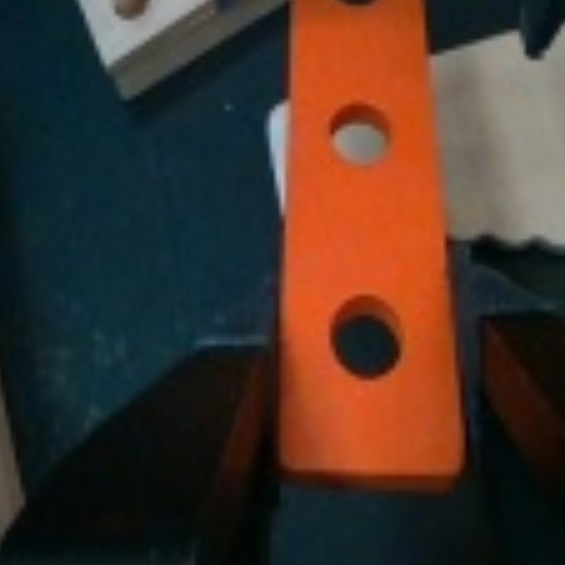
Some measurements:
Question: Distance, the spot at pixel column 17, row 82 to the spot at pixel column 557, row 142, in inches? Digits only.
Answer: 7.6

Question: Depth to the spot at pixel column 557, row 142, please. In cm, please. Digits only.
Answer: 25.7

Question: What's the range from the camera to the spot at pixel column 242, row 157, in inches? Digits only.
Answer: 10.7

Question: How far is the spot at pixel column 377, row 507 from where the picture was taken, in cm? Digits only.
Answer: 23.6

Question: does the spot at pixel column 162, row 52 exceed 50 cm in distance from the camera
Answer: No

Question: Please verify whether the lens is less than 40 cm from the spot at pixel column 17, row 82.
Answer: Yes

